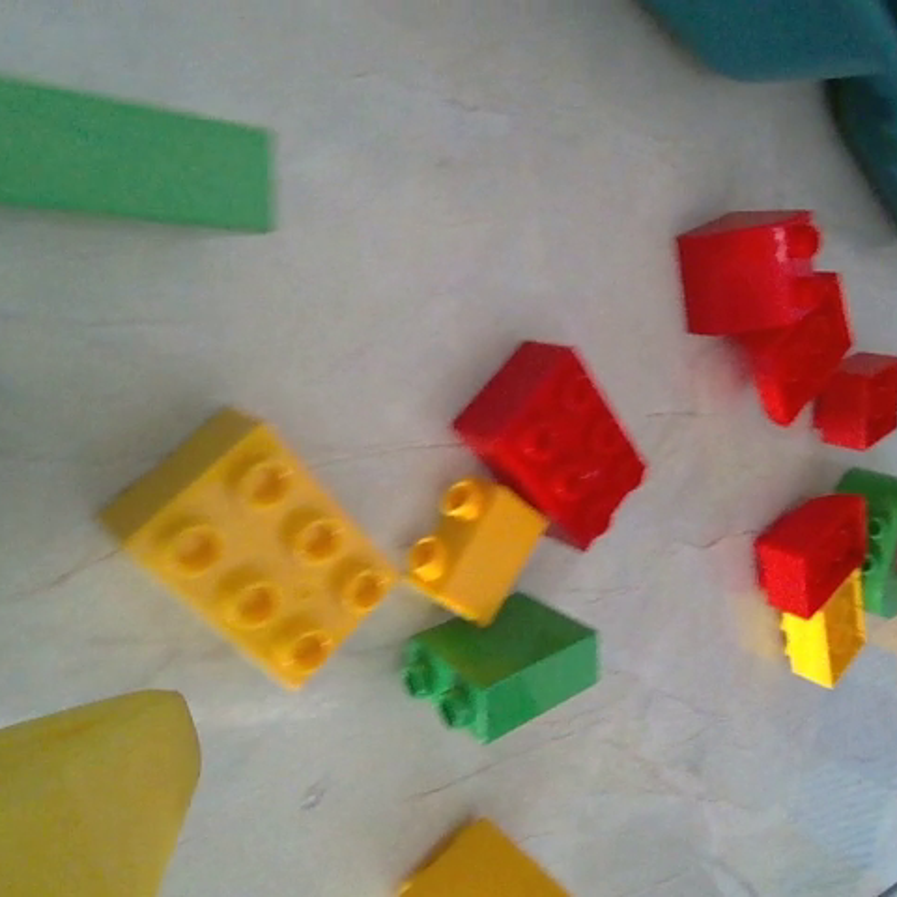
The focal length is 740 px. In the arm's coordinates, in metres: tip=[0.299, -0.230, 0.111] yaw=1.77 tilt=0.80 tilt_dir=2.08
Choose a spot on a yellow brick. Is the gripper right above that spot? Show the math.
Yellow brick: pixel (227, 522)
Where the gripper would land: (302, 572)
Gap right in the picture ≈ -0.013 m
Gap up in the picture ≈ 0.014 m
Picture right, in the arm's axes = (cos(yaw), sin(yaw)) = (cos(1.77), sin(1.77)) = (-0.198, 0.980)
Picture up, in the arm's axes = (-sin(yaw), cos(yaw)) = (-0.980, -0.198)
Move = gap right · picture right + gap up · picture up = -0.013 · (-0.198, 0.980) + 0.014 · (-0.980, -0.198) = (-0.011, -0.016) m
Target = tip + move = (0.299, -0.230) + (-0.011, -0.016) = (0.288, -0.246) m
Distance to move = √((-0.011)² + (-0.016)²) = 0.019 m
Lined up (within 0.02 m)? 0.019 < 0.02, so yes
